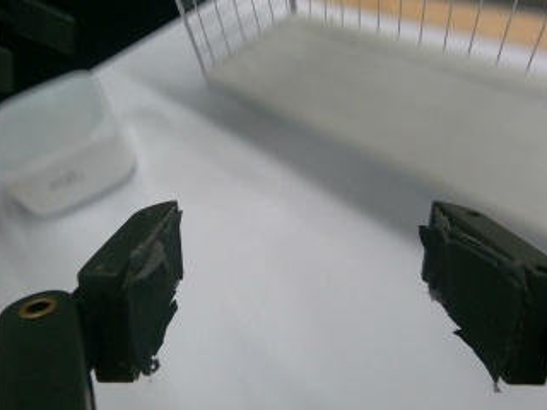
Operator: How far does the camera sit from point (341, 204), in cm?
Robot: It's 28.9 centimeters away.
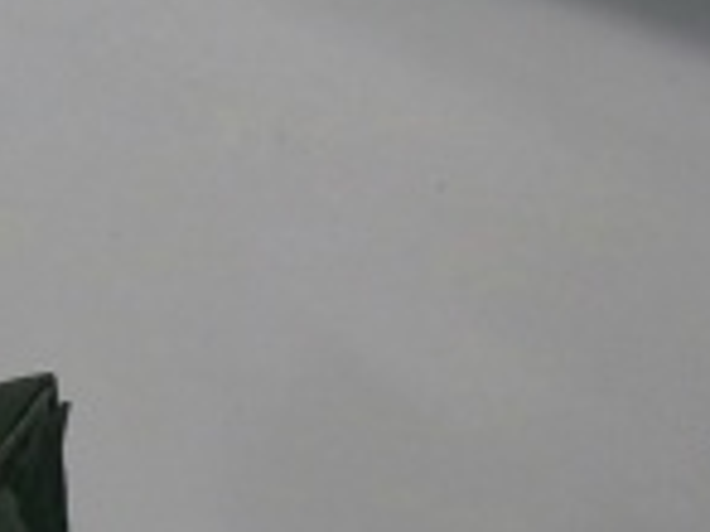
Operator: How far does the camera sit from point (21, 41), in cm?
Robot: It's 27.4 centimeters away.
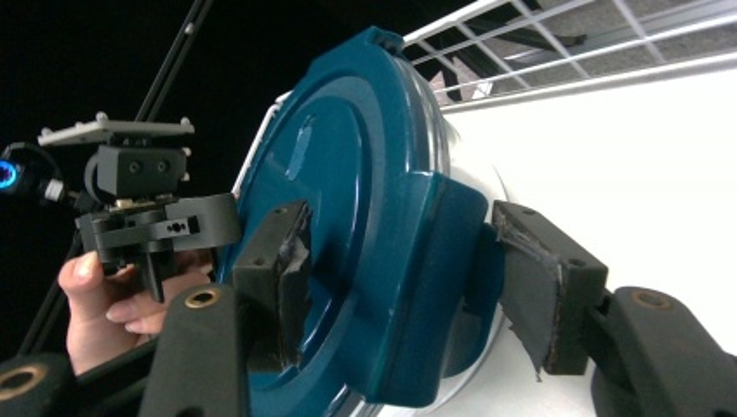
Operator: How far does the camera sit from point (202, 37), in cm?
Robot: It's 107.4 centimeters away.
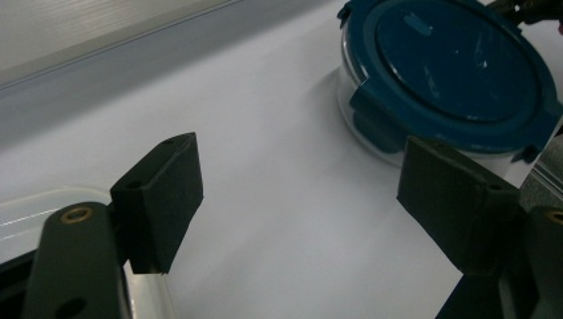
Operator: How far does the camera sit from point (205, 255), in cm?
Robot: It's 17.0 centimeters away.
